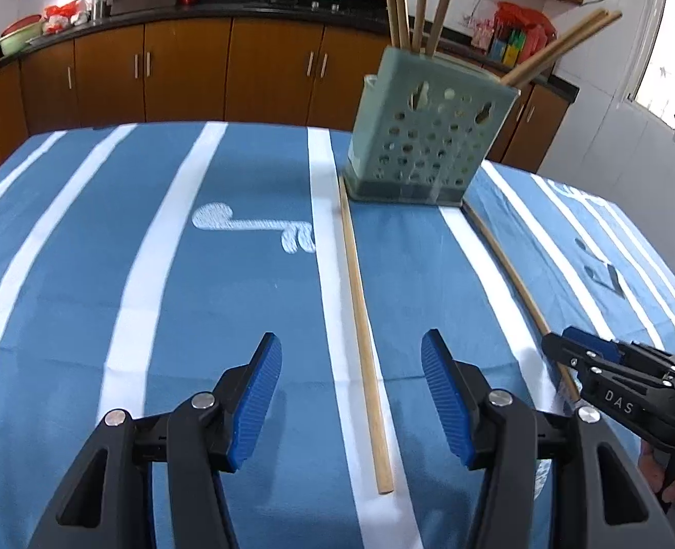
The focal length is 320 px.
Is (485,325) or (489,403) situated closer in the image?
(489,403)

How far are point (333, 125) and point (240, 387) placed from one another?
1.470 meters

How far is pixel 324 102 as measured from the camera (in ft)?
4.146

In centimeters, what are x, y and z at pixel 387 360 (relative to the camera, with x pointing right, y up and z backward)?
(2.9, -5.1, -18.2)

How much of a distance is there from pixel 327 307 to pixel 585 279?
12.01 inches

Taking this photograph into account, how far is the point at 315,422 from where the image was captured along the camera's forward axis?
14.9 centimetres

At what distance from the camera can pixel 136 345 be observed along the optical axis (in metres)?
0.152

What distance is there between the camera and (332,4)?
1063 millimetres

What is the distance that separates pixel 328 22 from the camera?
978 millimetres

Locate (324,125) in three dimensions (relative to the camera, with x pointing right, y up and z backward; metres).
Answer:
(-0.067, 0.688, -1.352)

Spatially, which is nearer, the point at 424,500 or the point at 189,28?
the point at 424,500

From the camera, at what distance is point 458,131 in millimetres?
245

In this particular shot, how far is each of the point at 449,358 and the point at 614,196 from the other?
1911mm

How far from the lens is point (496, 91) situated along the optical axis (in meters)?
0.214

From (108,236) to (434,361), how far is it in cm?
24.1

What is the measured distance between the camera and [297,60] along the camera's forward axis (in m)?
1.089

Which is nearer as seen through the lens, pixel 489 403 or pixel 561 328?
pixel 489 403

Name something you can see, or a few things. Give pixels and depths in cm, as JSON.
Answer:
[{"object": "grey-green perforated utensil holder", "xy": [425, 145], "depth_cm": 25.4}]
